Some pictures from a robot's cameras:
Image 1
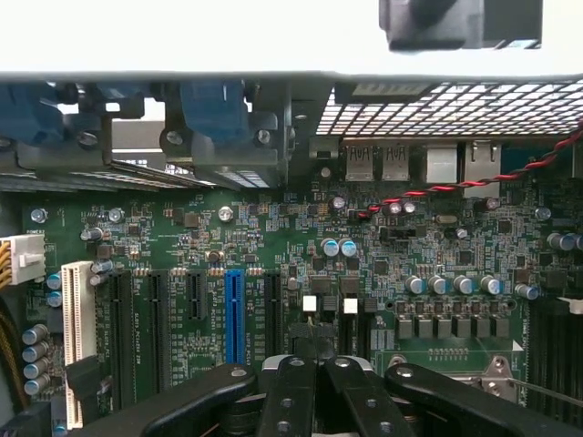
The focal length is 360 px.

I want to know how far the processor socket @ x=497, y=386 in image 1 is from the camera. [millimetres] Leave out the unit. 194
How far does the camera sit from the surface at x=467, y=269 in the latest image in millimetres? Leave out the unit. 197
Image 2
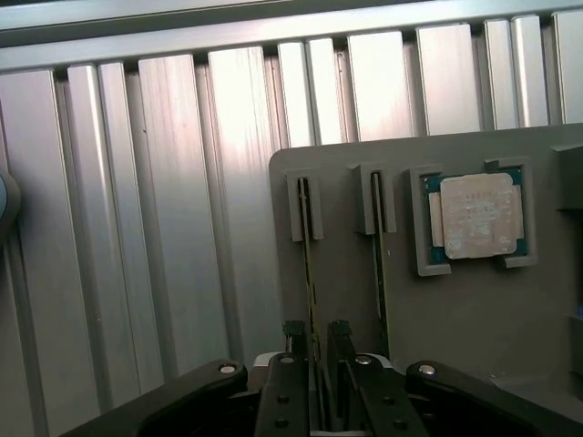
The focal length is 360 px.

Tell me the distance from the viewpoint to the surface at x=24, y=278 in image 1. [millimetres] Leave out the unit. 180
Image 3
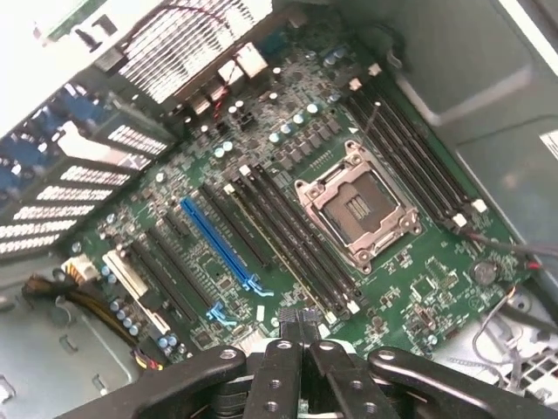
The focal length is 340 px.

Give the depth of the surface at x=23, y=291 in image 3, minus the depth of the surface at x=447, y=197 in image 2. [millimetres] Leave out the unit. 63
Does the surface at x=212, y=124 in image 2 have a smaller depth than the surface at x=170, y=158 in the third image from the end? No
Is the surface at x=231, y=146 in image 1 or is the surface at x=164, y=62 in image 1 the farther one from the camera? surface at x=231, y=146 in image 1
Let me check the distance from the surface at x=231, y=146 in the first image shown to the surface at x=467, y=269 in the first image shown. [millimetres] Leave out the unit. 165
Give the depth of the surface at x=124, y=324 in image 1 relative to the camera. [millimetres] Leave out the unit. 193
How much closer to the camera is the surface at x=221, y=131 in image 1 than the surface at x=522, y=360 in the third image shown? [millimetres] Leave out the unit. 239
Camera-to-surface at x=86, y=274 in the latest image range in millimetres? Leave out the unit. 296
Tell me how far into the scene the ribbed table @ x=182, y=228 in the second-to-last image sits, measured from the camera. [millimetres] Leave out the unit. 206
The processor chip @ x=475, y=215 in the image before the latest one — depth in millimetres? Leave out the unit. 185
